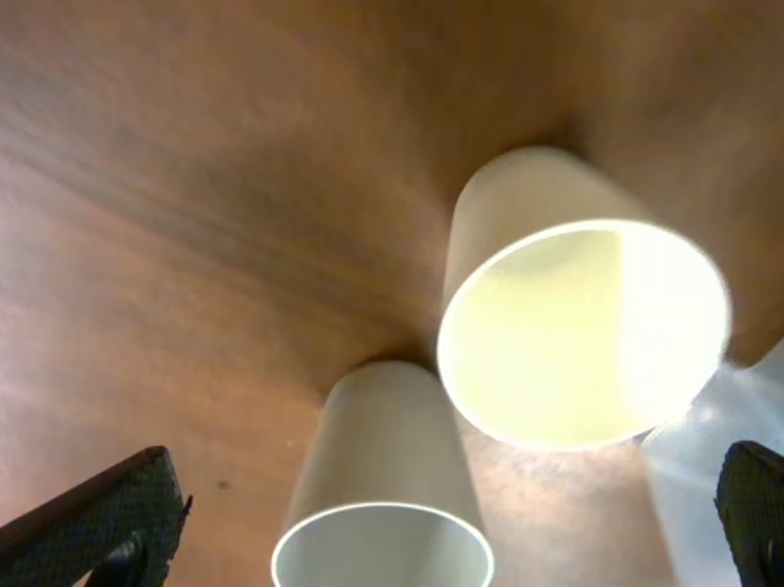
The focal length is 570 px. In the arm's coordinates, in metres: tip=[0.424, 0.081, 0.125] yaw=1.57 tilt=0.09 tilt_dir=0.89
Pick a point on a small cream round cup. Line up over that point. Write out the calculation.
Small cream round cup: pixel (382, 528)
Spot straight below the gripper: (427, 188)
Offset right in the picture ≈ -0.022 m
Offset up in the picture ≈ -0.139 m
Picture right, in the arm's axes = (cos(yaw), sin(yaw)) = (cos(1.57), sin(1.57)) = (0.001, 1.000)
Picture up, in the arm's axes = (-sin(yaw), cos(yaw)) = (-1.000, 0.001)
Move = offset right * picture right + offset up * picture up = -0.022 * (0.001, 1.000) + (-0.139) * (-1.000, 0.001) = (0.139, -0.022) m
Goal = tip + move = (0.424, 0.081) + (0.139, -0.022) = (0.563, 0.059) m
Length of the move = sqrt(0.139^2 + (-0.022)^2) = 0.141 m
Lined up already (within 0.02 m)? 0.141 >= 0.02, so no
